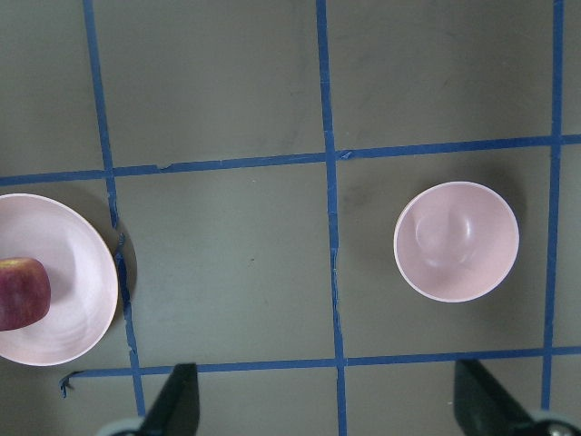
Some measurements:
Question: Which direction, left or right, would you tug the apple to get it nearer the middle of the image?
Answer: Right

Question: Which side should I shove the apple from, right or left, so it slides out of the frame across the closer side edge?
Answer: Right

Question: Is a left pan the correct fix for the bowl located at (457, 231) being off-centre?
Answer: No

